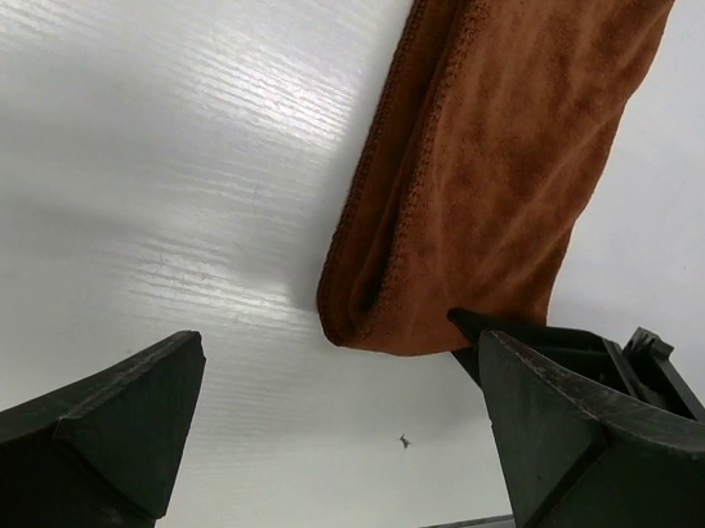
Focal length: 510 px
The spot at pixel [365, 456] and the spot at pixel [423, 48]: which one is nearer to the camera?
the spot at pixel [423, 48]
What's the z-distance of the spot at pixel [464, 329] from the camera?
26.1 centimetres
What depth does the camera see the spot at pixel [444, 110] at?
21.0 centimetres
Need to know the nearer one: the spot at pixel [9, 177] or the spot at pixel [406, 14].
the spot at pixel [9, 177]
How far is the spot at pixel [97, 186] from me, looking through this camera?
17.7 centimetres
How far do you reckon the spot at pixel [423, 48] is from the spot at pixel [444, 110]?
3.1 centimetres
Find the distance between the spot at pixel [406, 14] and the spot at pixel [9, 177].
16.3 centimetres
